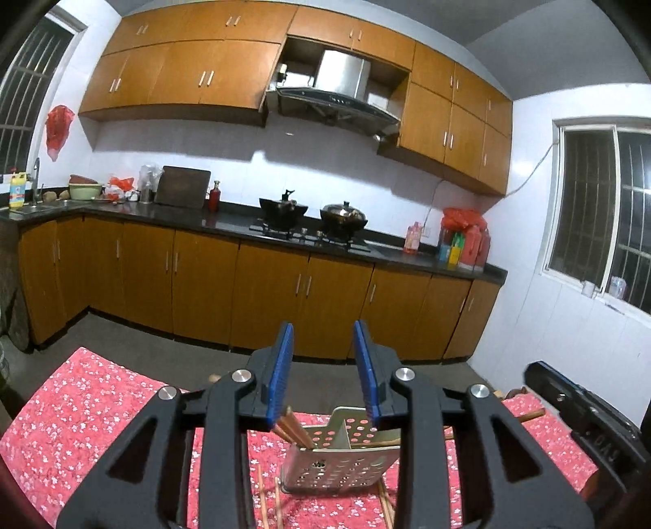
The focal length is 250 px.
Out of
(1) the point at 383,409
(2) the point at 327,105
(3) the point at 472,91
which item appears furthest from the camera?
(3) the point at 472,91

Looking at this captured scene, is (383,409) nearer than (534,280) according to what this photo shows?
Yes

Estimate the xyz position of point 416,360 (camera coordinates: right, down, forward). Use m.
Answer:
(0.693, 0.726, 1.707)

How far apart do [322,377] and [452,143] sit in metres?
1.845

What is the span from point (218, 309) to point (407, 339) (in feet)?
4.038

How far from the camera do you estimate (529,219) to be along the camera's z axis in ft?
4.757

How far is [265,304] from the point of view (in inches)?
53.89

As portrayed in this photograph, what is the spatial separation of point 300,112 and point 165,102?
3.111 feet

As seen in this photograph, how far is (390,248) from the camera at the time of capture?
6.094 ft

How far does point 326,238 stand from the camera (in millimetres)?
1536

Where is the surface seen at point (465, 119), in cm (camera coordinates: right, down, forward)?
(108.2, -111.4, 147.7)

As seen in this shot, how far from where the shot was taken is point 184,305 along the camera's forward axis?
1290 mm

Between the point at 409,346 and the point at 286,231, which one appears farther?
the point at 409,346

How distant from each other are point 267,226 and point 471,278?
145.2 centimetres

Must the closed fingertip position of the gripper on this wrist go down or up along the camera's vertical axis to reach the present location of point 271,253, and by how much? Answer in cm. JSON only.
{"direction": "up", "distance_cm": 9.1}

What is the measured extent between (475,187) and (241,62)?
2075 mm

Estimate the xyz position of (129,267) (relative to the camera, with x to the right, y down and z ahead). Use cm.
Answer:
(-116.8, 1.7, 116.5)

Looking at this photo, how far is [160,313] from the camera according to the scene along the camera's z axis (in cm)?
127.6

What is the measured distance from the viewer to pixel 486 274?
5.721 feet

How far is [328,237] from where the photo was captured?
1569mm

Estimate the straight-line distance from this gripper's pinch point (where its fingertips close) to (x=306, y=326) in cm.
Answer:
136.5

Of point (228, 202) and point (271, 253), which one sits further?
point (228, 202)

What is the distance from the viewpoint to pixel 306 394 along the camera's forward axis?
1.249m

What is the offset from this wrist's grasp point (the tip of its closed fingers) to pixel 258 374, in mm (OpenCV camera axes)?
(-24, 6, -45)

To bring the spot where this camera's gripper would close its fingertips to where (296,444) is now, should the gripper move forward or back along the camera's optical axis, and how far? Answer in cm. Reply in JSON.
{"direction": "forward", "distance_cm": 6.5}

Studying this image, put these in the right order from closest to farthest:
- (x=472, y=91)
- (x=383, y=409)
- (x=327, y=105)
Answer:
(x=383, y=409)
(x=327, y=105)
(x=472, y=91)
